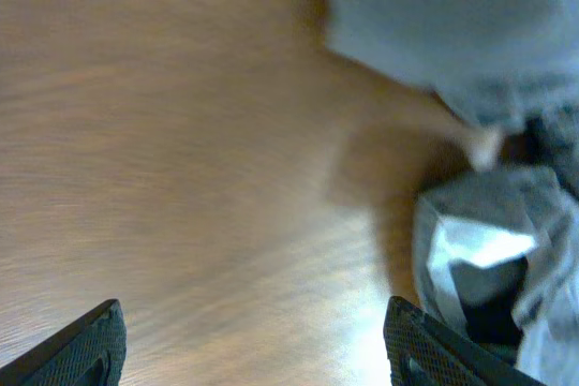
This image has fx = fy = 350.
**Question:** Which way to the grey cloth @ (462, 41) from the tool tip, left or right? Reply in plain English.
**Answer:** The grey cloth @ (462, 41)? right.

**Question:** The grey cloth @ (462, 41): how far in front of the fingers, along the direction the hand points (cm)? Reply in plain English.
**Answer:** Around 18.9 cm forward.

